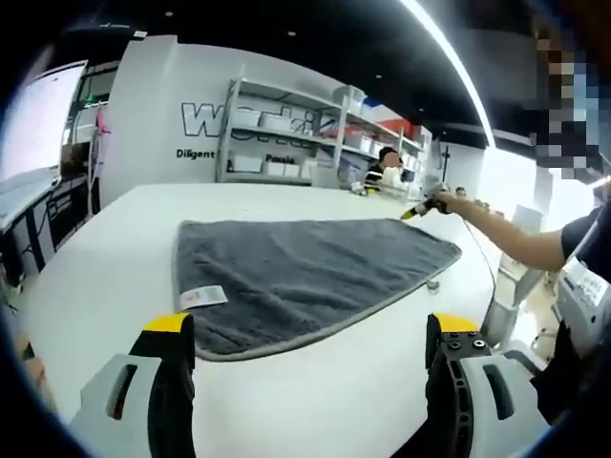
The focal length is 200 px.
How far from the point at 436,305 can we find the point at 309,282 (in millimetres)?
192

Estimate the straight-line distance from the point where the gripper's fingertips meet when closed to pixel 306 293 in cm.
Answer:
11.0

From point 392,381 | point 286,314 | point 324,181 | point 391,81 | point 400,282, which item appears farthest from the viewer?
point 391,81

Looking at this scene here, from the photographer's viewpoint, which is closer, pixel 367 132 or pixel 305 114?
pixel 305 114

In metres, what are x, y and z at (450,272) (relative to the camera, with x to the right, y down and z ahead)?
(0.302, 0.091, 0.352)

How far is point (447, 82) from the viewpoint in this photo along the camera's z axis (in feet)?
7.045

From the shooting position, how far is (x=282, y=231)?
1.420 feet

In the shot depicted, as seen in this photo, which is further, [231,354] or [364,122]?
[364,122]

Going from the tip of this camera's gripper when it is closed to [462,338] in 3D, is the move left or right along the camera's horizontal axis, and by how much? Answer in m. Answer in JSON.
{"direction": "right", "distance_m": 0.074}

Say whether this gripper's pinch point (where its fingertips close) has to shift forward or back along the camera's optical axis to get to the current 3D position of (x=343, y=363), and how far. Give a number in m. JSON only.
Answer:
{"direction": "forward", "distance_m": 0.024}

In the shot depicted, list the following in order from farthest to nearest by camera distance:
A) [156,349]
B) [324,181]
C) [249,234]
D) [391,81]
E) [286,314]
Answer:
[391,81], [324,181], [249,234], [286,314], [156,349]

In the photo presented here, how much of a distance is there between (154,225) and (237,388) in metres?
0.398

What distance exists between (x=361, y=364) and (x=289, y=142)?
10.382 feet

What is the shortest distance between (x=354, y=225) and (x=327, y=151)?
302.4cm

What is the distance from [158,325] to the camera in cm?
7.3

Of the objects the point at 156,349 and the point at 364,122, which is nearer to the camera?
the point at 156,349

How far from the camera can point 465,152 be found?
171.28 inches

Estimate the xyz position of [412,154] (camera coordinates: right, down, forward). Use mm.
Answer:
(2786, -2043, 4663)

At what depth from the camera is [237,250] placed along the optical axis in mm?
313

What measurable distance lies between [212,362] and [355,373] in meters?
0.120

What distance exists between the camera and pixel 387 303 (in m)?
0.236

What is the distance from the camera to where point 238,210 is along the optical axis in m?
0.545

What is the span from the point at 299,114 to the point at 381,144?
1562 mm

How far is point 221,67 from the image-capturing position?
1911mm

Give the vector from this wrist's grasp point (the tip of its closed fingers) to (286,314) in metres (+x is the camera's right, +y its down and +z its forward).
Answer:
(-0.020, 0.036, 0.070)

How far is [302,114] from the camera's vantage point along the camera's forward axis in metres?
2.883

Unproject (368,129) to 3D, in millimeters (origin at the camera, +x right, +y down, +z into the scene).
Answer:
(1143, -1962, 3479)
